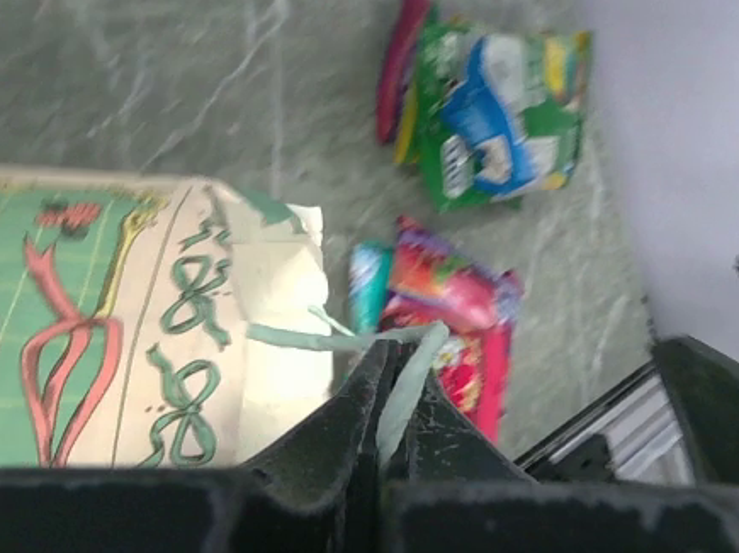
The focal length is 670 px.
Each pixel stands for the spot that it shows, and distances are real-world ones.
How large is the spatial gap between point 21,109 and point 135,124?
0.211ft

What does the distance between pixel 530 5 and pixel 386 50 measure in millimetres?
210

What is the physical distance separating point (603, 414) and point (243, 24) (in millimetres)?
521

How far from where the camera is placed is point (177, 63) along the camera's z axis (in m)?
0.46

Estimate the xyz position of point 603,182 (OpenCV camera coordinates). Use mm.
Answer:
(264, -106, 729)

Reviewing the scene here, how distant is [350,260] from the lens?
529 mm

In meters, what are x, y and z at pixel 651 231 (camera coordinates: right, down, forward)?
(0.342, -0.055, 0.780)

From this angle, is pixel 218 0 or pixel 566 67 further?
pixel 566 67

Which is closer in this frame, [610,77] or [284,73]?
[284,73]

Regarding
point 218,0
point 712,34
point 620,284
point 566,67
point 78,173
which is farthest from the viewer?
point 620,284

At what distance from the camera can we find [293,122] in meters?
0.51

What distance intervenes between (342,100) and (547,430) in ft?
1.22

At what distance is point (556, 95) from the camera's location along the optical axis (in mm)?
525

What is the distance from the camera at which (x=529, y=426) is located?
633 millimetres

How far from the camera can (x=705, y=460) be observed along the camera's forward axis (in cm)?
20.0

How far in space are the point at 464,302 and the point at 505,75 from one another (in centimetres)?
17.3

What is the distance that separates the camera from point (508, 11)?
656 millimetres

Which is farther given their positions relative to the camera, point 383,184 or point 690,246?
point 690,246

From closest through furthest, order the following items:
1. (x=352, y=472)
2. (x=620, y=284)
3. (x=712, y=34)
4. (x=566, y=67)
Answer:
1. (x=352, y=472)
2. (x=566, y=67)
3. (x=712, y=34)
4. (x=620, y=284)

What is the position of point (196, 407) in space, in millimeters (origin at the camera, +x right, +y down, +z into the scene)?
(-47, 36, 185)

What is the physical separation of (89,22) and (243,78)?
0.10 meters

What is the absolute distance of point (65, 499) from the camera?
0.117 ft

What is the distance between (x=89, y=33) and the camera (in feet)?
1.41
